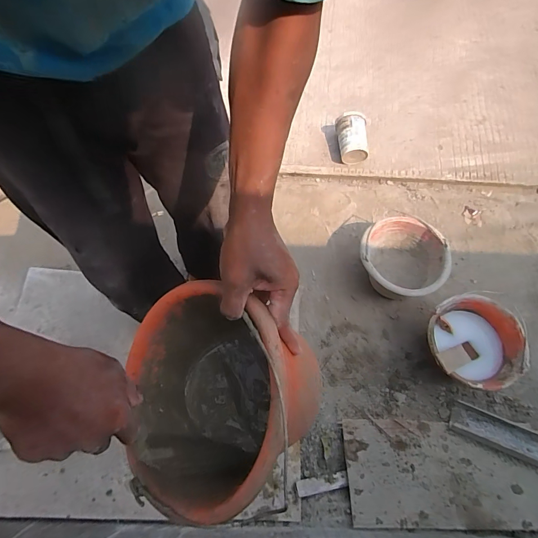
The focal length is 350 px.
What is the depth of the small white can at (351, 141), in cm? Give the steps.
Opposite edges: (349, 111), (353, 165)
Actual size ≈ 19.3 cm
Size in the image = √((353 − 349)² + (165 − 111)²) = 54 px
Distance = focal length × actual size ÷ size in the image = 350 × 19.3 ÷ 54 = 125.1 cm
